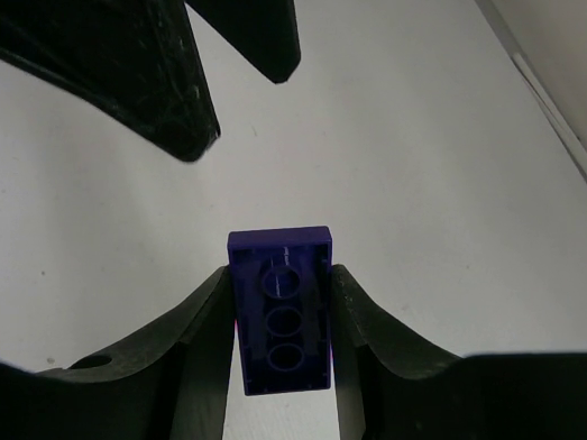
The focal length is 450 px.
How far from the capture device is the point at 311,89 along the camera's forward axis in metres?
0.425

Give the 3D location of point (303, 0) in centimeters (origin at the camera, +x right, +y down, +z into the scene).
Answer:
(1.1, -22.8, 45.7)

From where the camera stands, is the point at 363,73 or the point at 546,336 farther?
the point at 363,73

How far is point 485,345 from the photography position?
359 mm

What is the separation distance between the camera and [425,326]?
14.24 inches

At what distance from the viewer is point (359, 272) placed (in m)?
0.374

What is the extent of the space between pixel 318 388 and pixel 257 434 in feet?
0.665

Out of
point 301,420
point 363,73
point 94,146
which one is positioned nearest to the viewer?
point 301,420

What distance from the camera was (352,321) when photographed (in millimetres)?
95

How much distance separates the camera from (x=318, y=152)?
0.405 meters

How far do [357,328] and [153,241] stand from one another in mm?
314

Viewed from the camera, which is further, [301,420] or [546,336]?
[546,336]

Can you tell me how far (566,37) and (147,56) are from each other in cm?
46.7

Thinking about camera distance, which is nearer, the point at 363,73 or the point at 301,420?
the point at 301,420

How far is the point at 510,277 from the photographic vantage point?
1.234 ft

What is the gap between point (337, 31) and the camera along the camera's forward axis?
0.446 meters

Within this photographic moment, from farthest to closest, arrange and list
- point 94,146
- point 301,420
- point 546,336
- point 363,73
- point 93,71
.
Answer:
point 363,73 → point 94,146 → point 546,336 → point 301,420 → point 93,71

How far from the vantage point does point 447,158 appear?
16.06 inches

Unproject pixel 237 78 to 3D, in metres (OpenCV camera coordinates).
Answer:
(-0.054, -0.137, 0.427)

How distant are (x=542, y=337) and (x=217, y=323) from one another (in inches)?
13.62

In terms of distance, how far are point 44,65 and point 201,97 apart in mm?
36

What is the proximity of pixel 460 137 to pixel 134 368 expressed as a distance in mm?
405

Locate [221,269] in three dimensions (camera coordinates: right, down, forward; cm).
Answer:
(-2.2, 1.5, 13.8)
